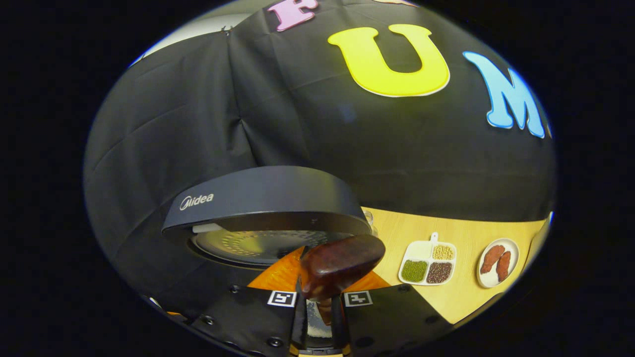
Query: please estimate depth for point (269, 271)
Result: 89 millimetres
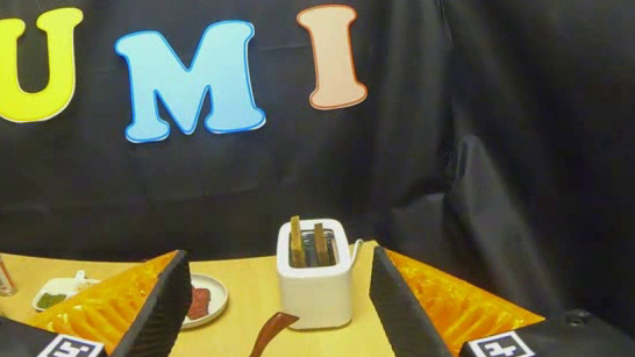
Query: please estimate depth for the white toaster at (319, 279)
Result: 579 millimetres
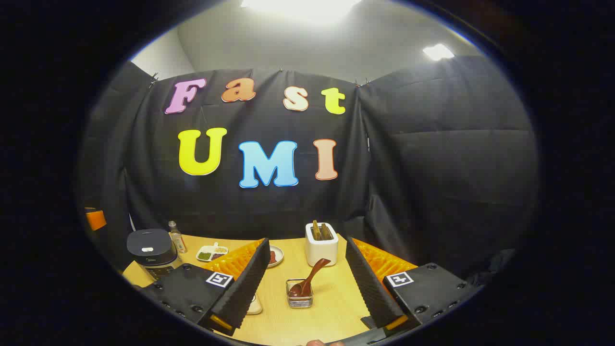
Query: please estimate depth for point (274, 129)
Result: 922 millimetres
